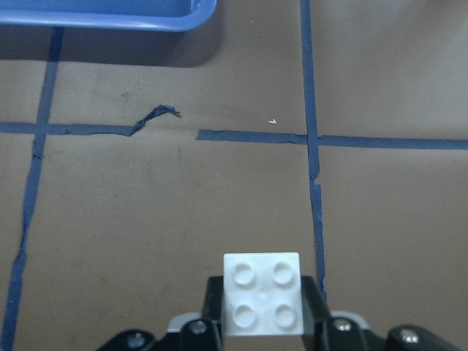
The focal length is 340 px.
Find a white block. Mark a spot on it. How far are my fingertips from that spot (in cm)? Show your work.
Where the fingertips would meet: at (260, 297), depth ≈ 16.0 cm
White block: at (262, 281), depth ≈ 13.7 cm
Ahead = object depth - fingertip depth = 13.7 - 16.0 = -2.3 cm
Right of the fingertips ≈ -0.1 cm
Down from the fingertips ≈ -1.5 cm
Straight-line distance = √(ahead² + right² + down²) = √((-2.3)² + (-0.1)² + (-1.5)²) = 2.7 cm
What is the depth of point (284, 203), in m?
0.291
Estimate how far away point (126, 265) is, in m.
0.269
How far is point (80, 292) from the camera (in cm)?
26.1
